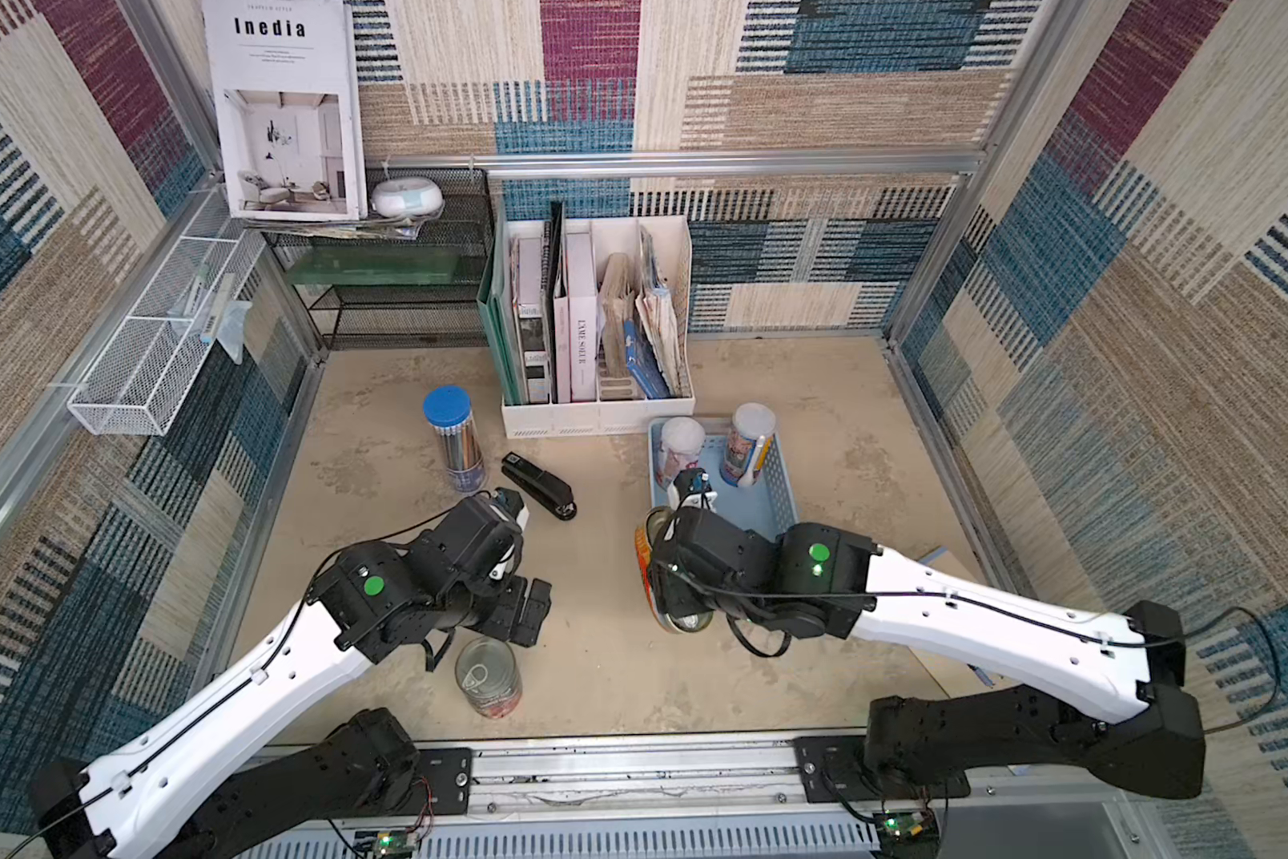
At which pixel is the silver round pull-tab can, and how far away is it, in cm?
(486, 670), 73.5 cm
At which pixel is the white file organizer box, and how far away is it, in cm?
(599, 316), 95.7 cm
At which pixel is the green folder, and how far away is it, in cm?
(497, 294), 84.7 cm
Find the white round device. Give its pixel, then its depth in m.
(400, 196), 0.874 m
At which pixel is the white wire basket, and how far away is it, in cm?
(171, 331), 76.6 cm
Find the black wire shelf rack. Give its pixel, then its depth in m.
(381, 283), 0.994 m
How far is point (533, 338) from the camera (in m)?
0.975
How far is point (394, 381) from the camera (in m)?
1.171
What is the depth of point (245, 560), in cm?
100.3
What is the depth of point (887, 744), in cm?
65.2
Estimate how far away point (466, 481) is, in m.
0.987
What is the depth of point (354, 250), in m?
1.090
